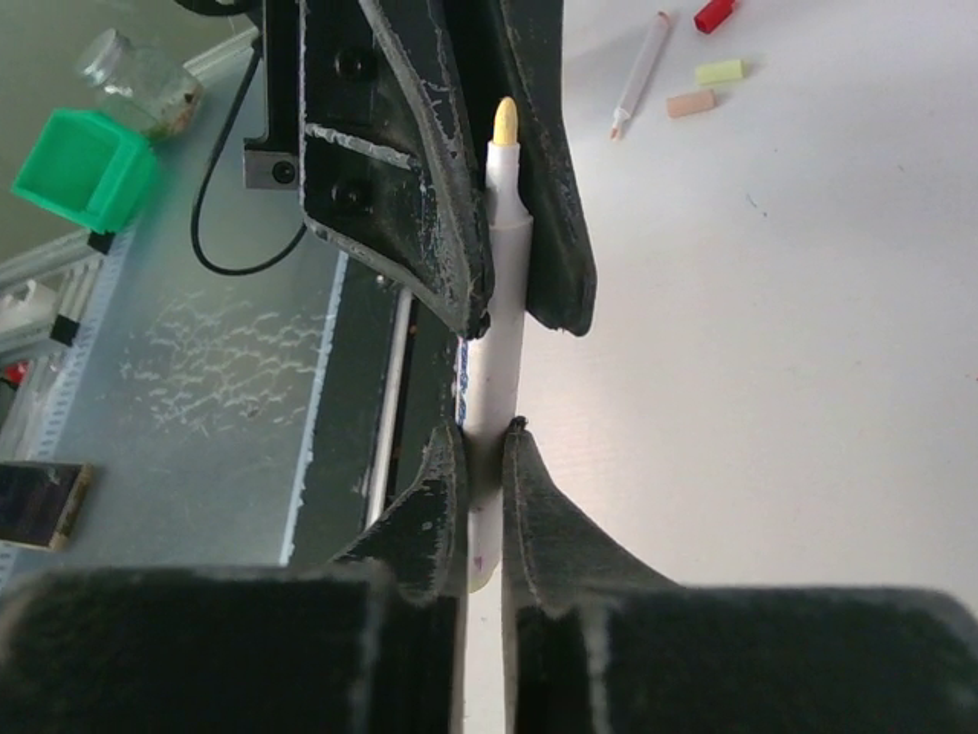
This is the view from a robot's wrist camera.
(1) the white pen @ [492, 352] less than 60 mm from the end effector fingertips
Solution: yep
